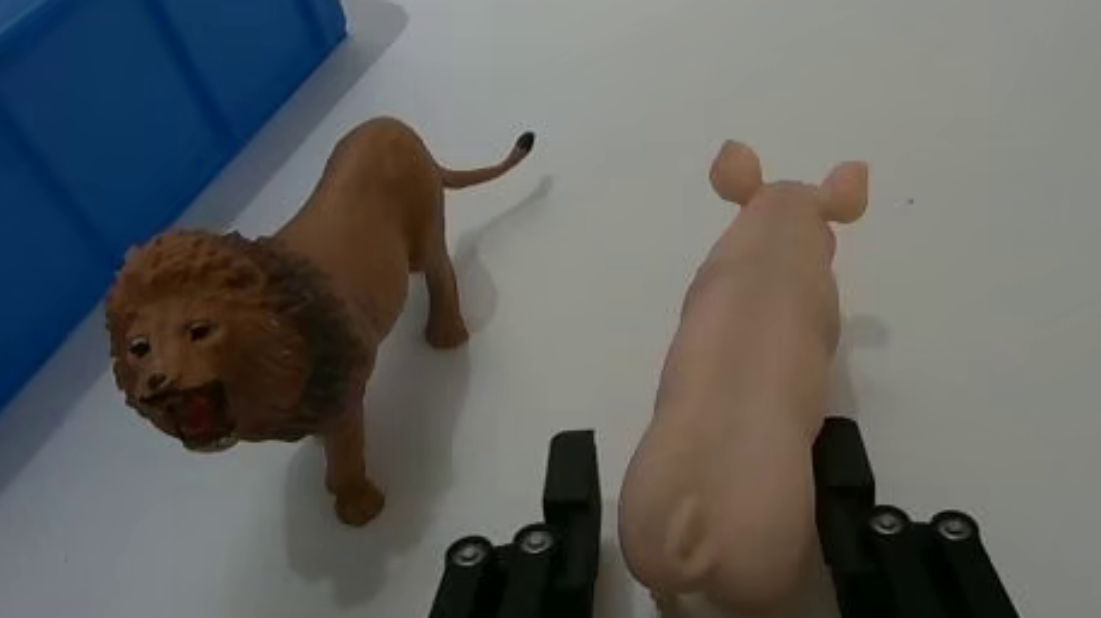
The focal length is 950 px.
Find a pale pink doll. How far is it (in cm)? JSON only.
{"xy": [746, 361], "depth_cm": 15.9}
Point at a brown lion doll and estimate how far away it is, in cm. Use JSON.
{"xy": [296, 311], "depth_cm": 14.5}
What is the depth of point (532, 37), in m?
0.296
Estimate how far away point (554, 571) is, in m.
0.143
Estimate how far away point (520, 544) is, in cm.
14.6
